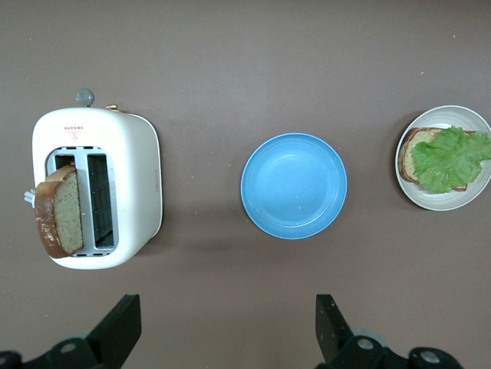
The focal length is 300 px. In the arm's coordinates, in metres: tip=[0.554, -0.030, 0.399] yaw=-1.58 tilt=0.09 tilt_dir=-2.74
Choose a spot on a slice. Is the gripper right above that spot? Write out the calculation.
Slice: pixel (57, 203)
Going straight down, the gripper lands at: (234, 183)
Error right in the picture ≈ -0.205 m
Error up in the picture ≈ 0.017 m (measured in the arm's xy plane; from this camera angle, the point appears below the landing spot)
Picture right, in the arm's axes = (cos(yaw), sin(yaw)) = (cos(-1.58), sin(-1.58)) = (-0.009, -1.000)
Picture up, in the arm's axes = (-sin(yaw), cos(yaw)) = (1.000, -0.009)
Move = error right × picture right + error up × picture up = -0.205 × (-0.009, -1.000) + 0.017 × (1.000, -0.009) = (0.019, 0.205) m
Goal = tip + move = (0.554, -0.030) + (0.019, 0.205) = (0.573, 0.175) m
Distance to move = √(0.019² + 0.205²) = 0.206 m
Lined up (within 0.02 m)? 0.206 ≥ 0.02, so no
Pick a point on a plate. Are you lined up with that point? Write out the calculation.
Plate: pixel (294, 184)
Going straight down, the gripper lands at: (234, 183)
Error right in the picture ≈ 0.113 m
Error up in the picture ≈ -0.003 m
Picture right, in the arm's axes = (cos(yaw), sin(yaw)) = (cos(-1.58), sin(-1.58)) = (-0.009, -1.000)
Picture up, in the arm's axes = (-sin(yaw), cos(yaw)) = (1.000, -0.009)
Move = error right × picture right + error up × picture up = 0.113 × (-0.009, -1.000) + (-0.003) × (1.000, -0.009) = (-0.004, -0.113) m
Goal = tip + move = (0.554, -0.030) + (-0.004, -0.113) = (0.550, -0.143) m
Distance to move = √((-0.004)² + (-0.113)²) = 0.113 m
Lined up (within 0.02 m)? 0.113 ≥ 0.02, so no
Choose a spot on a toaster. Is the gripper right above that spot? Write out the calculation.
Toaster: pixel (111, 144)
Going straight down, the gripper lands at: (234, 183)
Error right in the picture ≈ -0.158 m
Error up in the picture ≈ 0.083 m
Picture right, in the arm's axes = (cos(yaw), sin(yaw)) = (cos(-1.58), sin(-1.58)) = (-0.009, -1.000)
Picture up, in the arm's axes = (-sin(yaw), cos(yaw)) = (1.000, -0.009)
Move = error right × picture right + error up × picture up = -0.158 × (-0.009, -1.000) + 0.083 × (1.000, -0.009) = (0.084, 0.157) m
Goal = tip + move = (0.554, -0.030) + (0.084, 0.157) = (0.638, 0.127) m
Distance to move = √(0.084² + 0.157²) = 0.178 m
Lined up (within 0.02 m)? 0.178 ≥ 0.02, so no
